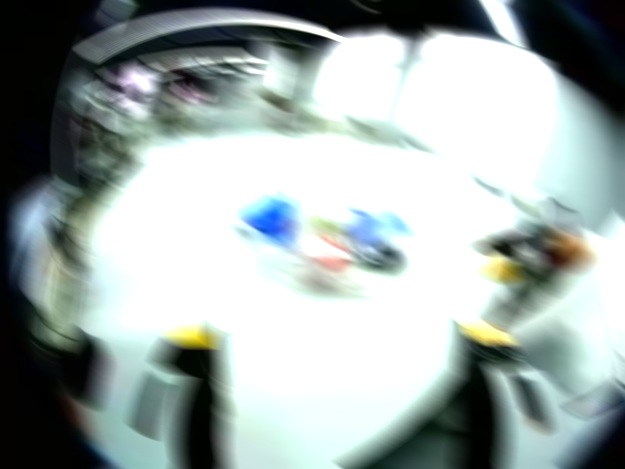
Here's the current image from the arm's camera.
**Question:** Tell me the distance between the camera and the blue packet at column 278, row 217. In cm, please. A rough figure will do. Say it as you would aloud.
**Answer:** Thirty-six centimetres

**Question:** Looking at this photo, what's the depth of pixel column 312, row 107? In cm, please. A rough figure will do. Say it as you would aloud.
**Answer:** Two hundred eighty-one centimetres

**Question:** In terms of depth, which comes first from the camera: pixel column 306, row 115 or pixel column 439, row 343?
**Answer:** Pixel column 439, row 343

